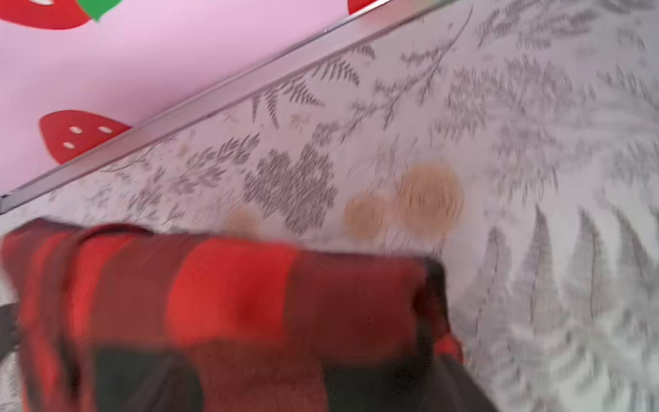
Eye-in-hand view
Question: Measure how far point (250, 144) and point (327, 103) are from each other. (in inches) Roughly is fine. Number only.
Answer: 3

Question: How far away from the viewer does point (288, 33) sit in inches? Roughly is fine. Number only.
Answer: 13

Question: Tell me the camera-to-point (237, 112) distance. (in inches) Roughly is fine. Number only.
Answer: 14

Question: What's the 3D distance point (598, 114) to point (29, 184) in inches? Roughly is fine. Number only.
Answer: 26

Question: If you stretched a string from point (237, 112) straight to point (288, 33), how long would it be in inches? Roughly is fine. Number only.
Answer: 3

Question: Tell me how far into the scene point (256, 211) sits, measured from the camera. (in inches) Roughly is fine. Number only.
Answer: 12

